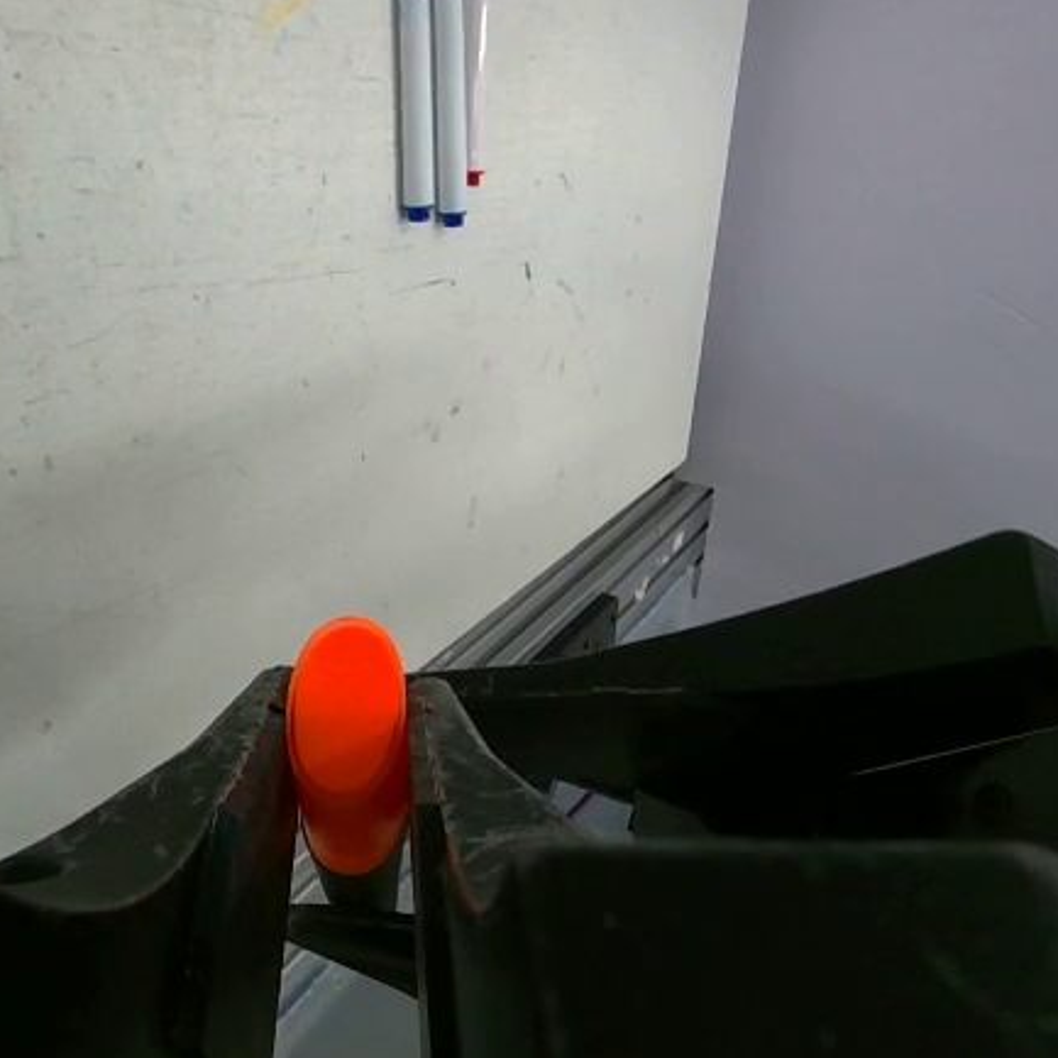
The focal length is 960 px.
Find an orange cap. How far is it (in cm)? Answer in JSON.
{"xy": [345, 687], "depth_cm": 12.7}
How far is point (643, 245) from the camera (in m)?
0.50
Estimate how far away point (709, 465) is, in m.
0.72
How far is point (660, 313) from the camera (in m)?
0.55
